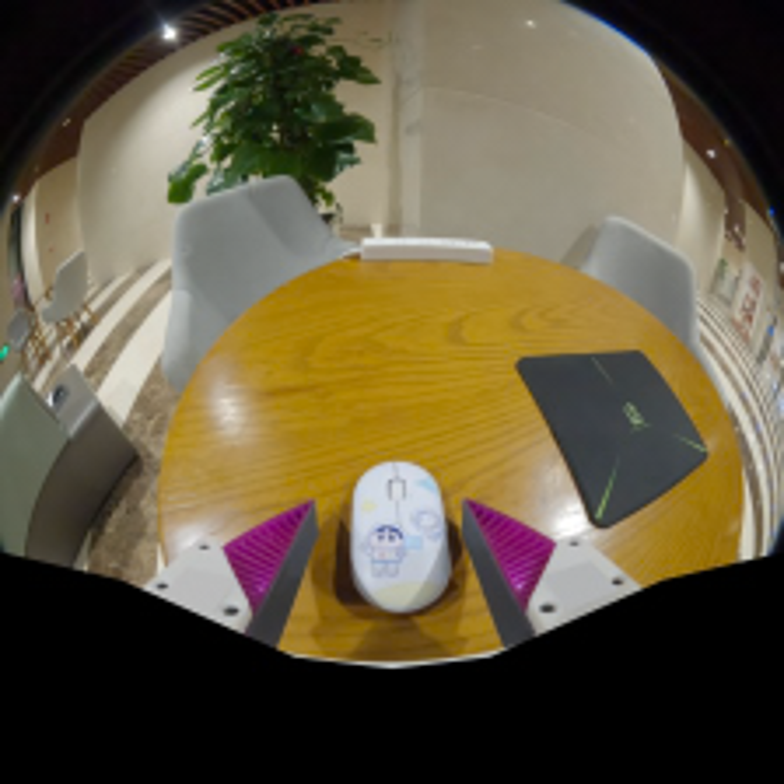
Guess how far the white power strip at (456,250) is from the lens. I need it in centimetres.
48.7 cm
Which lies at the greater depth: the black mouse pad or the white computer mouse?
the black mouse pad
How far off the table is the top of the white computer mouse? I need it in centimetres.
2.7 cm
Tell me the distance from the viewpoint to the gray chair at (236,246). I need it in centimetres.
83.0 cm
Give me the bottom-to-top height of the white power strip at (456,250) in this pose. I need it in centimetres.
2.8 cm
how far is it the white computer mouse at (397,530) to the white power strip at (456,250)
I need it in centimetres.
46.9 cm
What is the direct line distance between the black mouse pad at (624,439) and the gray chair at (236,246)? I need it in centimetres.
108.7 cm
